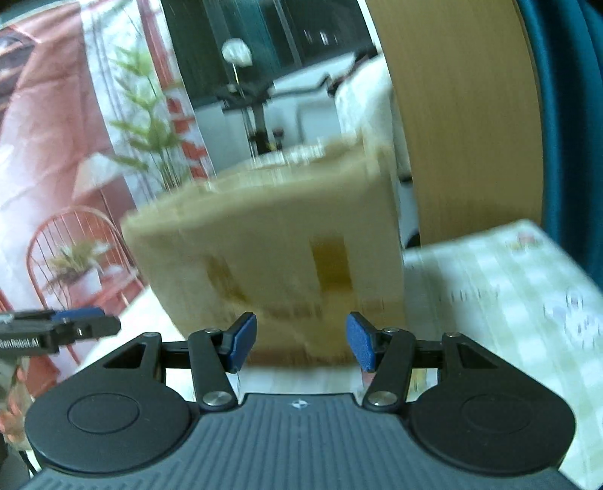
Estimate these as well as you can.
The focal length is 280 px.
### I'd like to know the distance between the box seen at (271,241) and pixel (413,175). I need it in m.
around 0.477 m

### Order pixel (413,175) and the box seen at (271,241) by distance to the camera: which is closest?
the box seen at (271,241)

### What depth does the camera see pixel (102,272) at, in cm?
around 85.4 cm

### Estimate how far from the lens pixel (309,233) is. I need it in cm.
around 21.8 cm

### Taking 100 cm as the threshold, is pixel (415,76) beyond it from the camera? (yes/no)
no

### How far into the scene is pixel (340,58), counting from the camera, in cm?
around 103.6 cm

